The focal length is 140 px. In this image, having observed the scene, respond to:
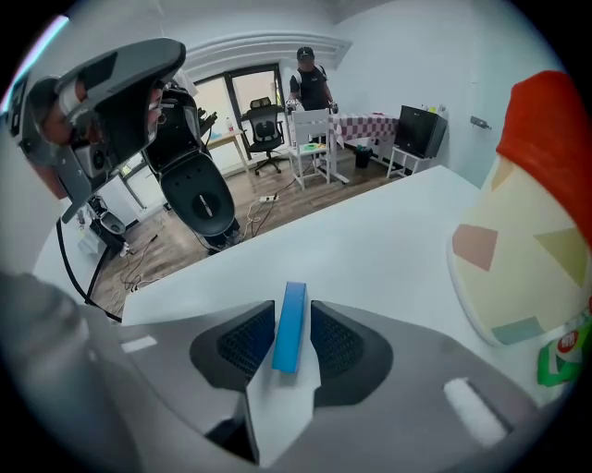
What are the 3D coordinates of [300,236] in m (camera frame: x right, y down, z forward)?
(0.007, 0.004, 0.181)

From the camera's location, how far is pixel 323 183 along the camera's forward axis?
5.675 ft

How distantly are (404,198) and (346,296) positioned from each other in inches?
8.39

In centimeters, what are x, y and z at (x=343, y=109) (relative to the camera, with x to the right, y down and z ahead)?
(92.4, -234.2, 202.8)

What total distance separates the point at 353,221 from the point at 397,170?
2.203 meters

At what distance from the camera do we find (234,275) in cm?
15.3

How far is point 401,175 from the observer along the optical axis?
1594 mm

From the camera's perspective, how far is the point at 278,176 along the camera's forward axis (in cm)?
203.1

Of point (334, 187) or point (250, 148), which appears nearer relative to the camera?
point (334, 187)

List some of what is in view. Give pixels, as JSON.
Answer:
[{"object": "green can", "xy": [564, 356]}, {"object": "flat blue block", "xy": [289, 326]}, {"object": "container", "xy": [518, 241]}]

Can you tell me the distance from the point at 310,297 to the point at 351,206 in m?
0.152

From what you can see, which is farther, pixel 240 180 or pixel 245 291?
pixel 240 180

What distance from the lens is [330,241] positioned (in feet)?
0.553

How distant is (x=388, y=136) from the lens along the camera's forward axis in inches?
62.31

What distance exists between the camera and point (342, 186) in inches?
64.16

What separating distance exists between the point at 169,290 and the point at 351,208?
292mm

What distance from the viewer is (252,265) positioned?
0.521 ft

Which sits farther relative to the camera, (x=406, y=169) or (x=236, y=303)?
(x=406, y=169)
